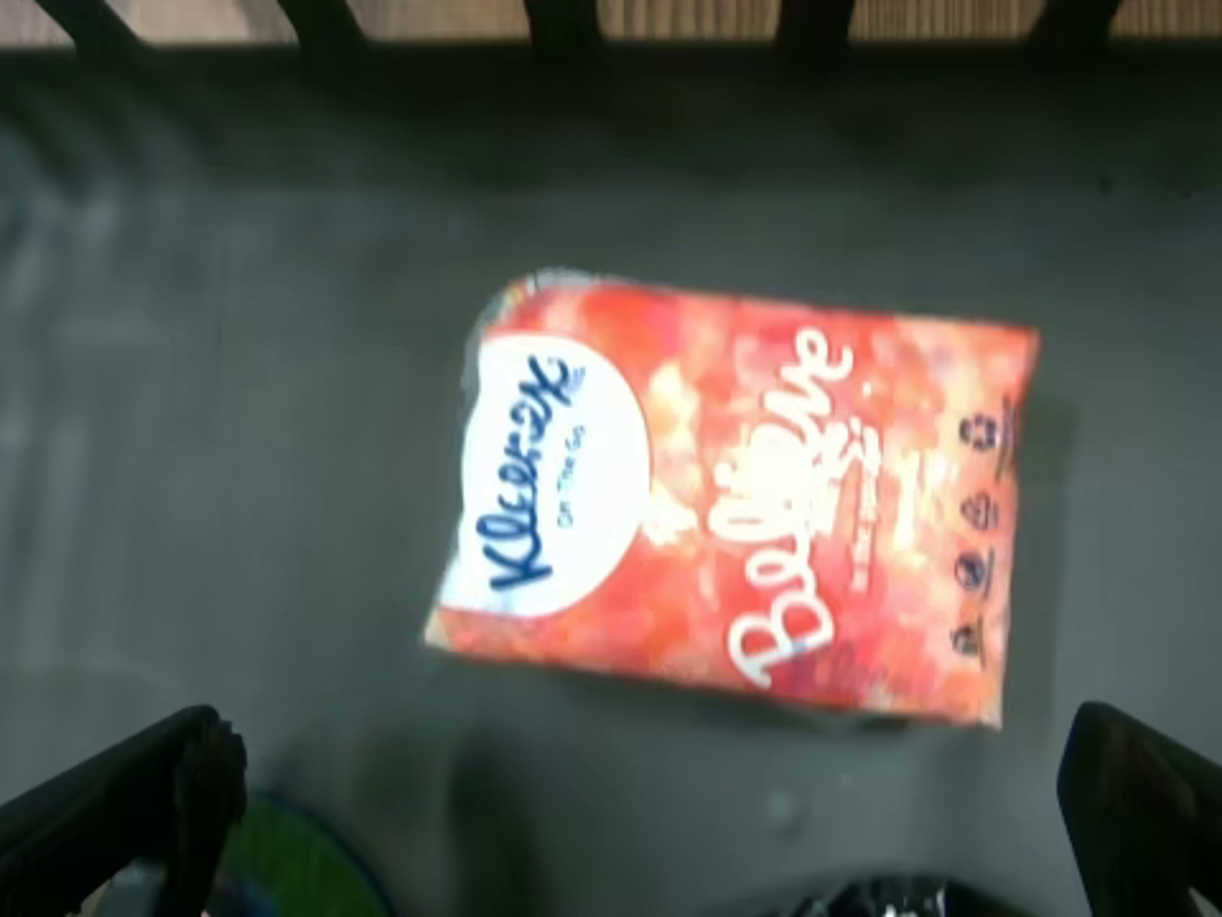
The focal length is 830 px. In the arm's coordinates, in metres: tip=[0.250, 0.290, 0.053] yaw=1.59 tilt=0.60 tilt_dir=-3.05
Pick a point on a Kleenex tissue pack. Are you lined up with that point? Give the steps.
Kleenex tissue pack: pixel (742, 520)
Going straight down, the gripper lands at: (654, 707)
Error right in the picture ≈ 0.012 m
Error up in the picture ≈ 0.027 m
Picture right, in the arm's axes = (cos(yaw), sin(yaw)) = (cos(1.59), sin(1.59)) = (-0.019, 1.000)
Picture up, in the arm's axes = (-sin(yaw), cos(yaw)) = (-1.000, -0.019)
Move = error right × picture right + error up × picture up = 0.012 × (-0.019, 1.000) + 0.027 × (-1.000, -0.019) = (-0.027, 0.011) m
Goal = tip + move = (0.250, 0.290) + (-0.027, 0.011) = (0.223, 0.301) m
Distance to move = √((-0.027)² + 0.011²) = 0.029 m
Lined up (within 0.02 m)? 0.029 ≥ 0.02, so no
